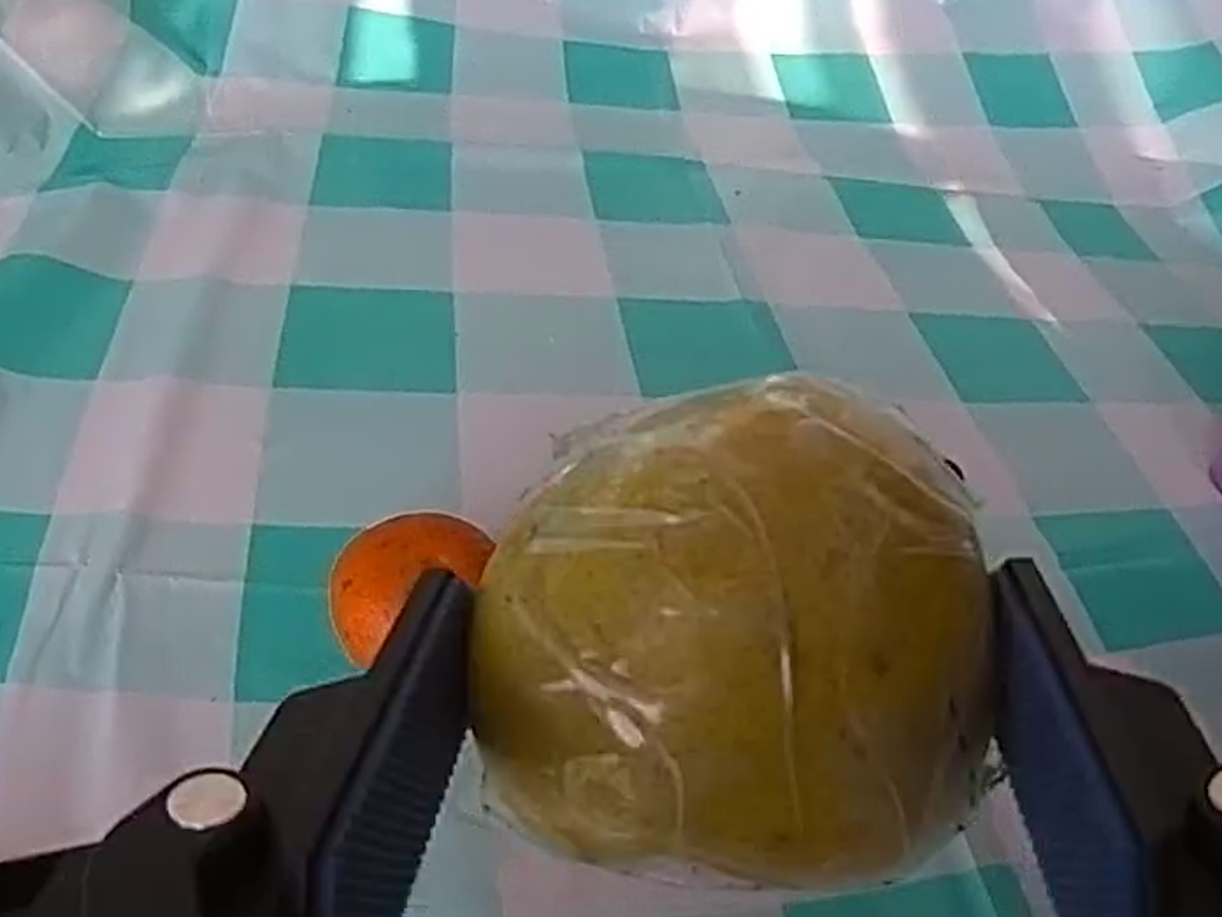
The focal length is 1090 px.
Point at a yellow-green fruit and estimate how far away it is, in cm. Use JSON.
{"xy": [733, 628], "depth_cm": 9.9}
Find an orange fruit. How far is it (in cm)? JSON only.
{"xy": [381, 564], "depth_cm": 22.0}
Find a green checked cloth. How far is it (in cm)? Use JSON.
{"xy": [30, 176], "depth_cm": 36.1}
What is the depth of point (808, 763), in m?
0.10
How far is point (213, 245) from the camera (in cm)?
35.8
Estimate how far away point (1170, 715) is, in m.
0.09
